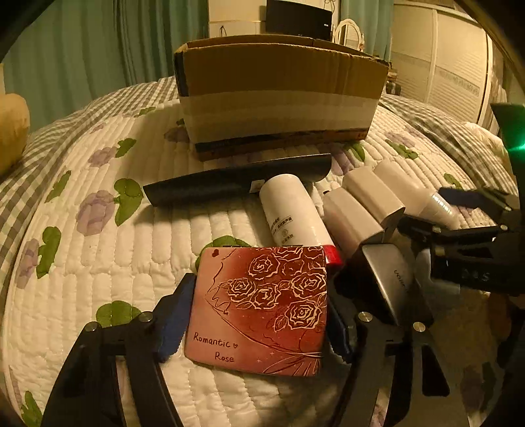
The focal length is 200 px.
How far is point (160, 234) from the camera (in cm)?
13.1
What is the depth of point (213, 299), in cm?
9.6
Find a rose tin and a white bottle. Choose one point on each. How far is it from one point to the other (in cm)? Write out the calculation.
Rose tin: at (262, 309), depth ≈ 8.8 cm
White bottle: at (292, 210), depth ≈ 12.8 cm
Difference in the image plane ≈ 5.2 cm
Depth difference = 12.8 - 8.8 = 4.0 cm
Total distance = sqrt(difference in the image plane^2 + depth difference^2) = sqrt(5.2^2 + 4.0^2) = 6.6 cm
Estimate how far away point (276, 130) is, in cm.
17.3
